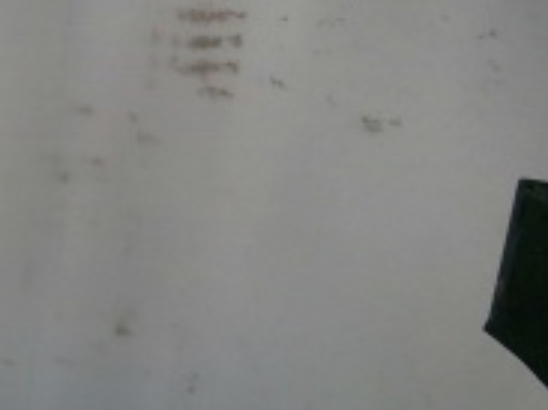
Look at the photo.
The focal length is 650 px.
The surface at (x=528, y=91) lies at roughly 11.7 inches from the camera.
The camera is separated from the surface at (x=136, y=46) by 10.9 inches.
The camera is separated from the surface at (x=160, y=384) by 11.9 inches.
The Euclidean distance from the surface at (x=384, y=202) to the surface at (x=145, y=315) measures 4.6 inches.
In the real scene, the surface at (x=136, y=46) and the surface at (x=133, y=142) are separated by 1.7 inches, point to point.
